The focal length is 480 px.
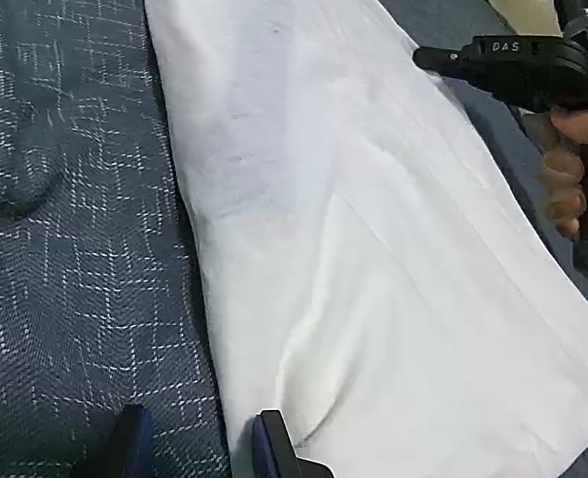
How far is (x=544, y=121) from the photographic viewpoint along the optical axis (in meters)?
0.28

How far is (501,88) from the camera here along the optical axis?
0.28 metres

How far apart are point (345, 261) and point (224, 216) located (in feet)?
0.15

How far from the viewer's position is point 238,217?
0.14m

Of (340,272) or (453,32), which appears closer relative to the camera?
(340,272)

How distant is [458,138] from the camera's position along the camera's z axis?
0.826 ft

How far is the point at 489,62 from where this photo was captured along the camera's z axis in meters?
0.27

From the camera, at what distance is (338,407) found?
13.4 cm

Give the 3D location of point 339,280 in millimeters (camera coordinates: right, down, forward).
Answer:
(15, 13, 155)

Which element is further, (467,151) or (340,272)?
(467,151)

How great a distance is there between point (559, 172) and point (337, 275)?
0.21m

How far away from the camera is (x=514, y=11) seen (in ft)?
2.90

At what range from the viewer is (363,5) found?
27.0cm

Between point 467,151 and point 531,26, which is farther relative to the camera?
point 531,26

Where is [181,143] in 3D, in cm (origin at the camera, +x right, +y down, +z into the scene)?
(-3.5, -3.1, 14.6)

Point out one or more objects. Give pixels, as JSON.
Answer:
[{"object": "white garment", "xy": [353, 199]}]

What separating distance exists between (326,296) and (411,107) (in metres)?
0.14

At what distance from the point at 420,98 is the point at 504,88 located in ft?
0.25
